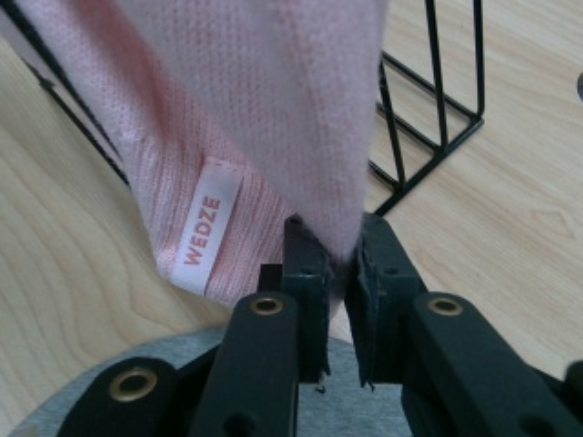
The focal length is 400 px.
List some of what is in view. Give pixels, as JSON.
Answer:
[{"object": "black wire rack", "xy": [434, 117]}]

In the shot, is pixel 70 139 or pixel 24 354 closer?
pixel 24 354

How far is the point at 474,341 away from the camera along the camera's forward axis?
0.06 meters

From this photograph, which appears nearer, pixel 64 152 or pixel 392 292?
pixel 392 292

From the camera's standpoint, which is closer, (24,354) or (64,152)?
(24,354)

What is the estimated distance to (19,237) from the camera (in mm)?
190

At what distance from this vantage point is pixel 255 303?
0.07 meters

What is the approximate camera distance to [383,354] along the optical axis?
7.8 centimetres

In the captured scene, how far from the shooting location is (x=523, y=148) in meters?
0.20

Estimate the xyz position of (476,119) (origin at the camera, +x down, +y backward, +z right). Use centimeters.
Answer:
(-5.3, -20.8, 9.9)

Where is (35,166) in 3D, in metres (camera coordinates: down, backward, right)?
(-0.027, -0.207, -0.133)

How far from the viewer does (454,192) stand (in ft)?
0.63

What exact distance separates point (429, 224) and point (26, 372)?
185 millimetres

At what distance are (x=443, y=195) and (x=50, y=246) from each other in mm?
189

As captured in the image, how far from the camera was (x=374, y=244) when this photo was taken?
88 mm

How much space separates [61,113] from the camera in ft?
0.73

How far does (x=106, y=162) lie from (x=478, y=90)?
0.19m

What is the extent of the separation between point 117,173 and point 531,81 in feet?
0.76
